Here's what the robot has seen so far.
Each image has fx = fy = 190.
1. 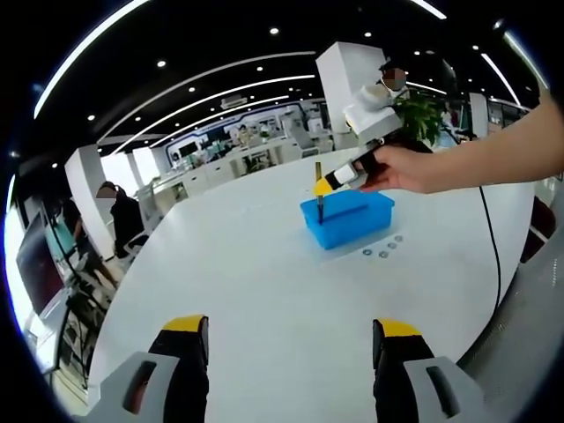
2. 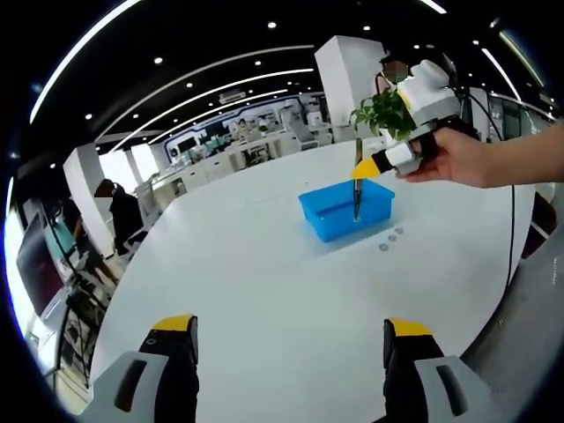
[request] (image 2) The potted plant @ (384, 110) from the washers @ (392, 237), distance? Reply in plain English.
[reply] The distance is about 0.549 metres.
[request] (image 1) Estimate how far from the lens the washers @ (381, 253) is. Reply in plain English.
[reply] Maybe 0.296 metres.
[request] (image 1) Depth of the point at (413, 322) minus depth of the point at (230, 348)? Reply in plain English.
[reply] -0.031 metres, approximately.
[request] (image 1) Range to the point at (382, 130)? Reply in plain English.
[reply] 0.193 metres, roughly.
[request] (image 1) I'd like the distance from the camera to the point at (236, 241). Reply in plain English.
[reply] Looks like 0.445 metres.
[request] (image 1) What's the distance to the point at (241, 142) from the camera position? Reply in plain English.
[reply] 4.598 metres, roughly.
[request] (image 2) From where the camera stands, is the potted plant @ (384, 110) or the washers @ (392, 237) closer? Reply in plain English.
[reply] the washers
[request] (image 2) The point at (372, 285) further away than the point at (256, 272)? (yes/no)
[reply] no
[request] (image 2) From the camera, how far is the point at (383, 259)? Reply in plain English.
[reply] Roughly 0.266 metres.
